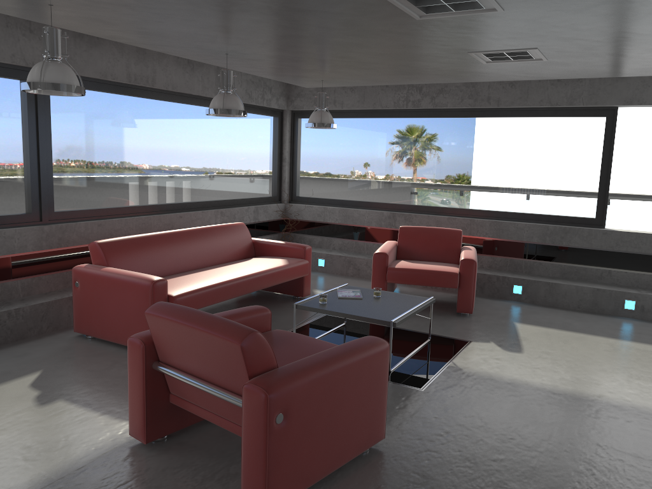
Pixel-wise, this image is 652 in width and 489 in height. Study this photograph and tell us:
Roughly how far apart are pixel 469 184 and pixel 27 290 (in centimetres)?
562

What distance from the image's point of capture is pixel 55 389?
4070mm

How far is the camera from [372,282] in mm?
6600

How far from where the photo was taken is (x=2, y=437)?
3.37 meters

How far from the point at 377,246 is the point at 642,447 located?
5.27 metres

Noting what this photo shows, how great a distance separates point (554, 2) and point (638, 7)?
510mm

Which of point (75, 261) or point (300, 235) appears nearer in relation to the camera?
point (75, 261)

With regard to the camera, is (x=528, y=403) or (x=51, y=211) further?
(x=51, y=211)

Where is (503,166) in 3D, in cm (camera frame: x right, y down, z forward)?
(241, -106, 765)

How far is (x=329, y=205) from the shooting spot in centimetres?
896

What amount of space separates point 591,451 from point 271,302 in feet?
13.2

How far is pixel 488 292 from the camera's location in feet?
24.2

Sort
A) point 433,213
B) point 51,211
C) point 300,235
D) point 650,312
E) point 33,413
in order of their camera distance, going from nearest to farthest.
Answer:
point 33,413 → point 51,211 → point 650,312 → point 433,213 → point 300,235

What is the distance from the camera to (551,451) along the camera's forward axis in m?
3.43

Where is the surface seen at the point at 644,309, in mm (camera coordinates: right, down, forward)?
(3674, 752, 6509)

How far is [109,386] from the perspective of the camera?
4.14 m

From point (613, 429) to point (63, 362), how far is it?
13.6ft

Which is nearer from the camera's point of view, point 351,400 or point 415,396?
point 351,400

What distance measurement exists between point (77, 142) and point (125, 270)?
183 cm

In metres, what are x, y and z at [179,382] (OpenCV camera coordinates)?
(-0.83, 0.78, 3.21)

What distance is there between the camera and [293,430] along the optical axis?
271 cm

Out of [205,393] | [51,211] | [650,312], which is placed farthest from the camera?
[650,312]

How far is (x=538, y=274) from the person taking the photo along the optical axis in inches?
292
